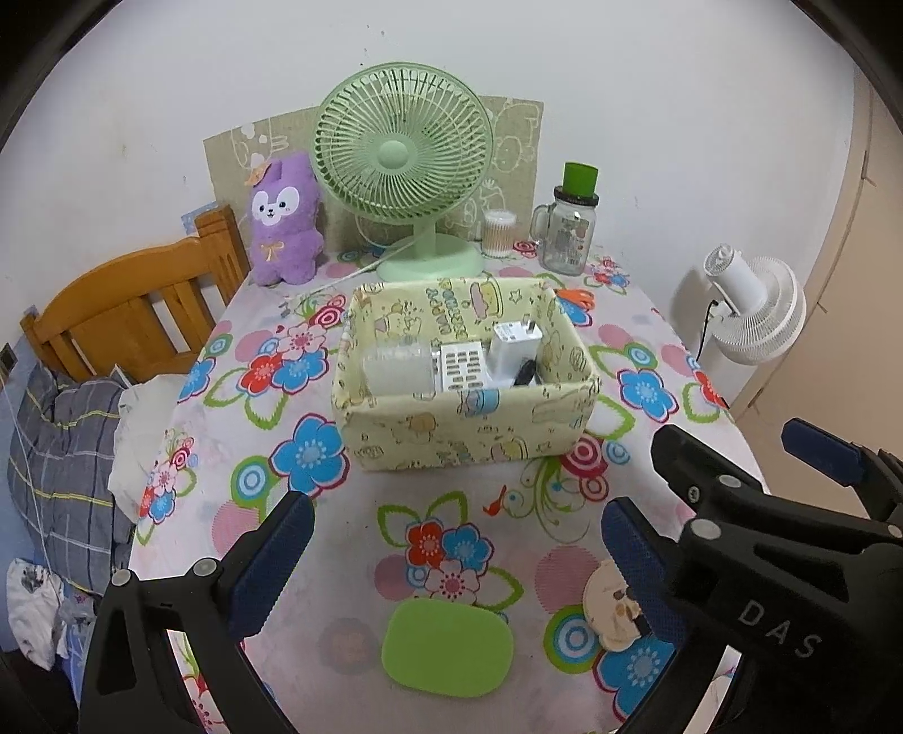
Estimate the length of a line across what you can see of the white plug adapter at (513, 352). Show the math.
True size ≈ 4.9 cm
Endpoints: (490, 347), (536, 357)
Size in pixels = √((536 − 490)² + (357 − 347)²) = 47 px
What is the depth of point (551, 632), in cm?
21.0
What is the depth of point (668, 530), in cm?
25.8
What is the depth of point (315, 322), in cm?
44.6
